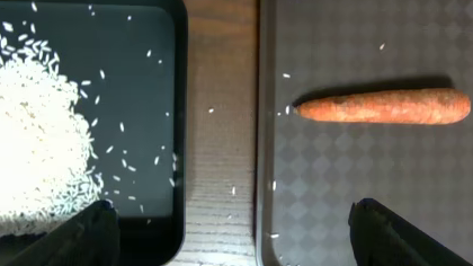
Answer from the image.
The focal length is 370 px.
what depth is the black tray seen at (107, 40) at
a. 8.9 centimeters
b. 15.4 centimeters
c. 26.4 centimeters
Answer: c
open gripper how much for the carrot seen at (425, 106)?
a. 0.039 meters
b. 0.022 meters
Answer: b
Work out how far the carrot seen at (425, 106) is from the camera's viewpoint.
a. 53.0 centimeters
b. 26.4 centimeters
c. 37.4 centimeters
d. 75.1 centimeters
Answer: b
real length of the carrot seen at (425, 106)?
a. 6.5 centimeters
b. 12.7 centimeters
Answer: b
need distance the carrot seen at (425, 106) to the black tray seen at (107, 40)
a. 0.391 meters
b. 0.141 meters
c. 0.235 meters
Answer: c
